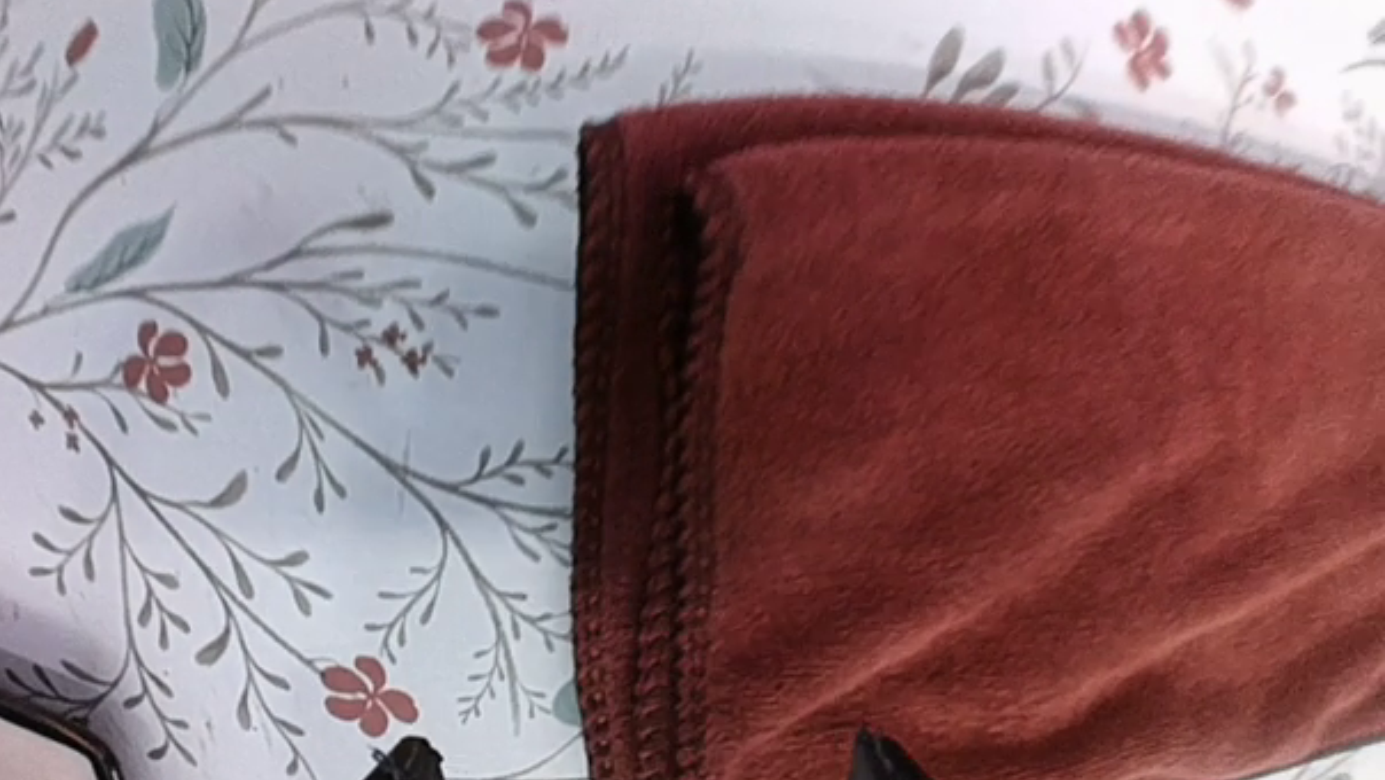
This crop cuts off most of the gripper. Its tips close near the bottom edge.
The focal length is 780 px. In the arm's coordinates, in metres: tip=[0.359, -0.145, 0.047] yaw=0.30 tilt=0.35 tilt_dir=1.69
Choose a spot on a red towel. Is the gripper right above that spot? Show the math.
Red towel: pixel (980, 416)
Where the gripper would land: (636, 673)
Offset right in the image ~ 0.059 m
Offset up in the image ~ 0.042 m
Image right, in the arm's axes = (cos(yaw), sin(yaw)) = (cos(0.30), sin(0.30)) = (0.955, 0.296)
Image up, in the arm's axes = (-sin(yaw), cos(yaw)) = (-0.296, 0.955)
Move = offset right * image right + offset up * image up = 0.059 * (0.955, 0.296) + 0.042 * (-0.296, 0.955) = (0.044, 0.058) m
New position = tip + move = (0.359, -0.145) + (0.044, 0.058) = (0.403, -0.087) m
Distance to move = sqrt(0.044**2 + 0.058**2) = 0.073 m
Lined up (within 0.02 m)? 0.073 >= 0.02, so no
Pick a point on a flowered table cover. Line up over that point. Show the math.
Flowered table cover: pixel (255, 95)
Where the gripper would land: (636, 673)
Offset right in the image ~ -0.067 m
Offset up in the image ~ 0.101 m
Image right, in the arm's axes = (cos(yaw), sin(yaw)) = (cos(0.30), sin(0.30)) = (0.955, 0.296)
Image up, in the arm's axes = (-sin(yaw), cos(yaw)) = (-0.296, 0.955)
Move = offset right * image right + offset up * image up = -0.067 * (0.955, 0.296) + 0.101 * (-0.296, 0.955) = (-0.094, 0.077) m
New position = tip + move = (0.359, -0.145) + (-0.094, 0.077) = (0.265, -0.068) m
Distance to move = sqrt((-0.094)**2 + 0.077**2) = 0.122 m
Lined up already (within 0.02 m)? 0.122 >= 0.02, so no
